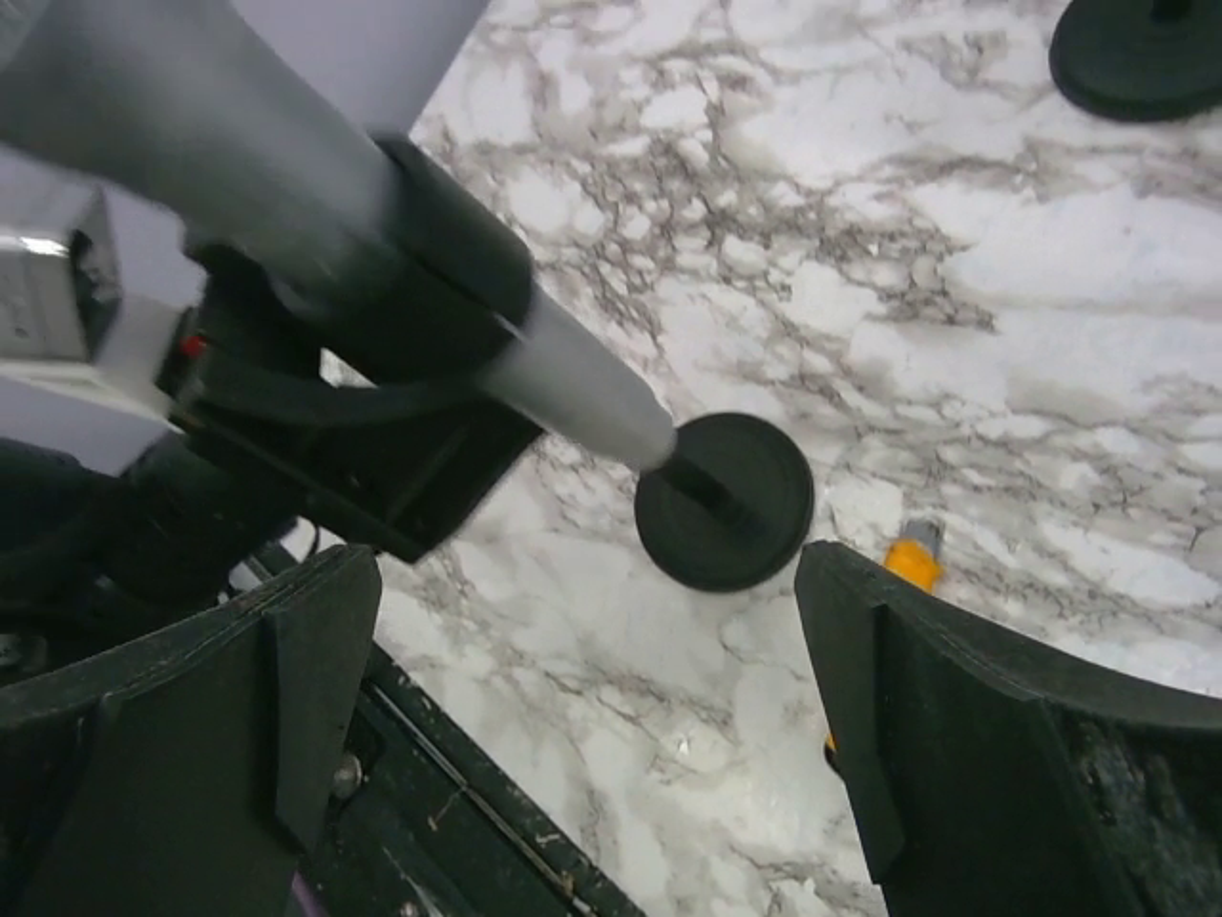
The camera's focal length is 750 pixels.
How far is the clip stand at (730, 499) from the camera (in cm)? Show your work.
Physical size ~ 10.7 cm
Edge pixels: (670, 576), (783, 434)
Apparent size = sqrt((783 - 670)**2 + (576 - 434)**2) = 181 px
Distance from the camera = focal length * physical size / apparent size = 750 * 10.7 / 181 = 44.3 cm
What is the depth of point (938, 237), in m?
0.440
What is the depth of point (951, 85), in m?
0.463
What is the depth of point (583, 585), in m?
0.484
